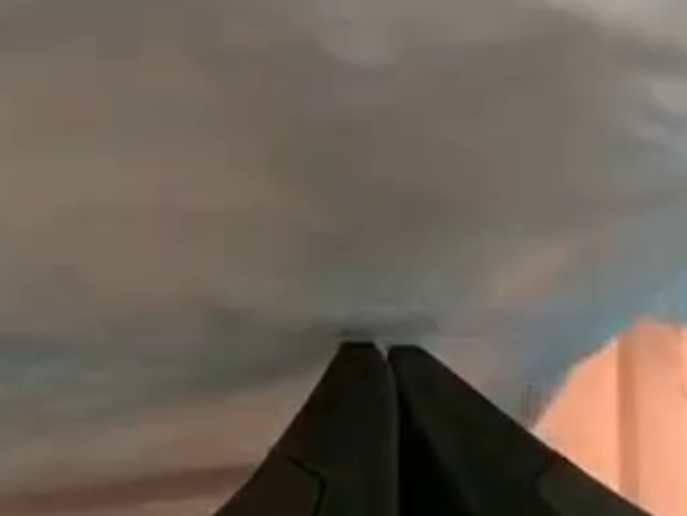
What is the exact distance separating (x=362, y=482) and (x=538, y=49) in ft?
0.227

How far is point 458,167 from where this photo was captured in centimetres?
12.2

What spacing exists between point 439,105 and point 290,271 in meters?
0.033

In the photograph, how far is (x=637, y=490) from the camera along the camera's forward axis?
415 millimetres

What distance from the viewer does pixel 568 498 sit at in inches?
2.66

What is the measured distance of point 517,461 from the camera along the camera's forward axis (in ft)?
0.243

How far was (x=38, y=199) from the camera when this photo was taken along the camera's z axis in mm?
124

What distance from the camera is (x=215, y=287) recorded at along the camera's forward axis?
0.130 metres

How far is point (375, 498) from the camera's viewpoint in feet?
0.221

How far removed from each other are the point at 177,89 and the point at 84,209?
23 millimetres

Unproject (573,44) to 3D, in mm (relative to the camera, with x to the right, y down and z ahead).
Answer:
(31, -29, 116)

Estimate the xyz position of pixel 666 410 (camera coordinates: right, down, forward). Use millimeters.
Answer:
(168, 79, 456)

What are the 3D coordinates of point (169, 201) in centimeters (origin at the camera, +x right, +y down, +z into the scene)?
(-2.5, -0.8, 12.5)

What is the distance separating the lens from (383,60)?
0.114m

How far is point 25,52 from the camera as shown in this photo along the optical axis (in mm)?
116
